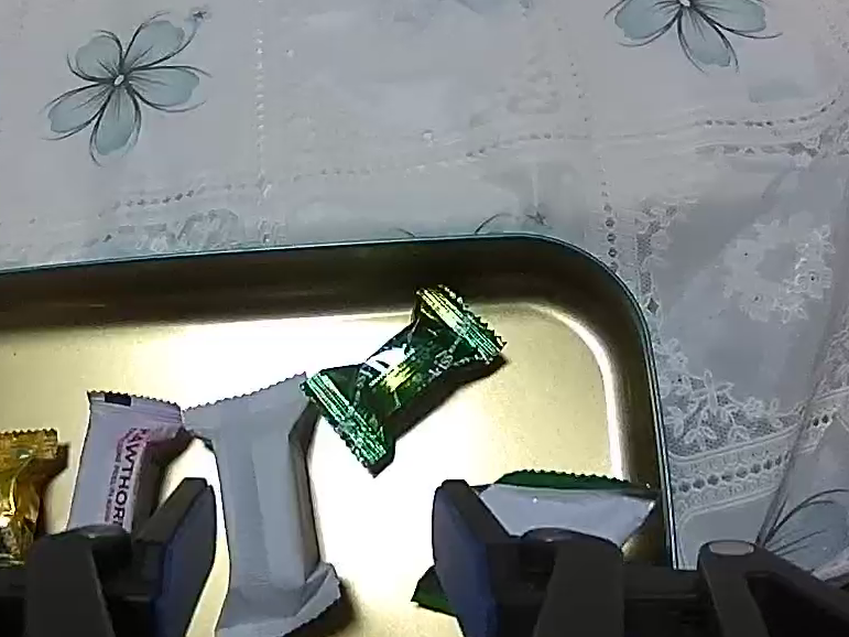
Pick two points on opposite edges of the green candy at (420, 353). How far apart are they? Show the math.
Actual span ≈ 5.8 cm
Edge pixels: (336, 430), (469, 309)
Apparent span = √((469 − 336)² + (430 − 309)²) = 180 px
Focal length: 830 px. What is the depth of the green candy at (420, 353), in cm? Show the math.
Depth = focal length × actual span ÷ apparent span = 830 × 5.8 ÷ 180 = 26.7 cm
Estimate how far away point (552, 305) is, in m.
0.266
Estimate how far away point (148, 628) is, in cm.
9.6
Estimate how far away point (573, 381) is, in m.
0.256
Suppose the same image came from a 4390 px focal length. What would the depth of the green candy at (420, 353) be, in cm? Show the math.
Depth = focal length × actual span ÷ apparent span = 4390 × 5.8 ÷ 180 = 141.5 cm
